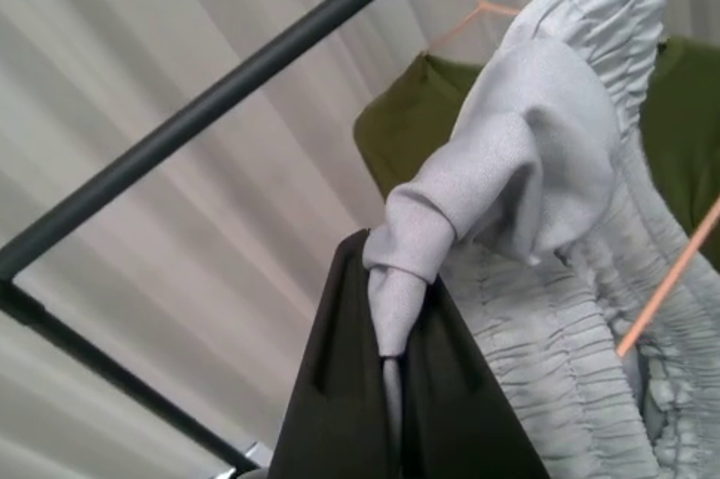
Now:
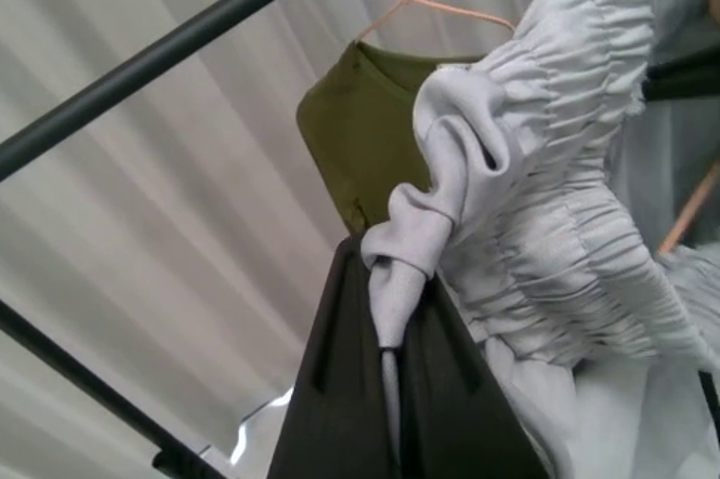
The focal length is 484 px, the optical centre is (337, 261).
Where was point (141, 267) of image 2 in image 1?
[188, 273]
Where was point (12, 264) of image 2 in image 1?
[65, 275]
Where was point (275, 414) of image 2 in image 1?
hidden
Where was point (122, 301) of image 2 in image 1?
[170, 307]
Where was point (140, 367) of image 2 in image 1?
[189, 370]
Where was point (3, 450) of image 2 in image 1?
[63, 452]
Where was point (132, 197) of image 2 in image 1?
[178, 205]
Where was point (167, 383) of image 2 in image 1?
[215, 384]
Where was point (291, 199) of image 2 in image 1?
[334, 199]
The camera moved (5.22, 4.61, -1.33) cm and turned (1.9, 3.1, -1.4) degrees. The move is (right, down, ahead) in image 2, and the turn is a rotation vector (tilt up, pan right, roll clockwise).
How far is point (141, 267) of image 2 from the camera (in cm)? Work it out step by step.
In image 1: (188, 273)
Lens distortion: small
Corrected for the turn = (188, 273) rotated by (-1.9, -3.1, 1.4) degrees = (158, 285)
Parallax in y = 285 - 267 = 18 px
Pixels from centre = 285 - 261 = 24 px
Depth = (focal length * move down - pixels from centre * move ahead) / parallax = (484 * 4.61 - 24 * (-1.33)) / 18 = (2231.24 - (-31.92)) / 18 = 2263.16 / 18 = 125.7 cm
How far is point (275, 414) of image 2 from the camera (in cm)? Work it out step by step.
In image 1: hidden, so can't triangulate
Depth: about 161.7 cm
